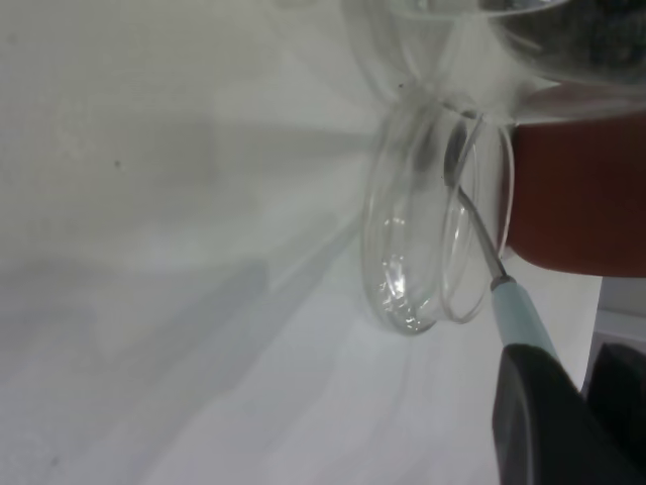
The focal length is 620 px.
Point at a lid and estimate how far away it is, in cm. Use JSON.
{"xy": [427, 277], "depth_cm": 24.5}
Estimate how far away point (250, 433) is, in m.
0.162
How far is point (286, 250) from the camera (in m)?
0.159
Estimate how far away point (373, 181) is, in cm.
19.3
